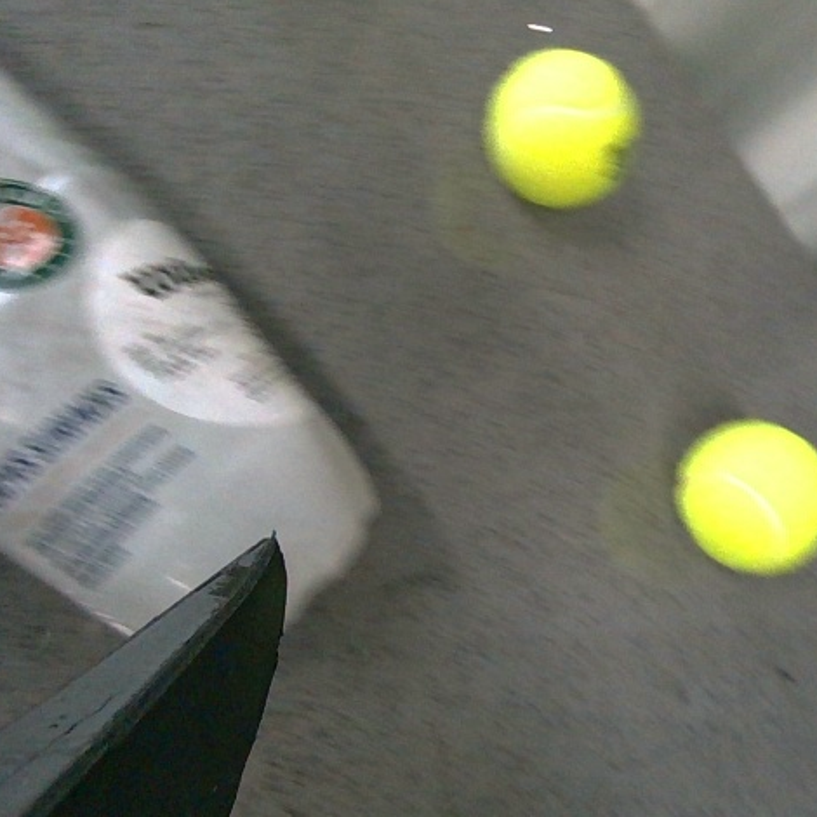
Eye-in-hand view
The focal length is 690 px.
| tool tip to the can located at (108,418) | 5 in |
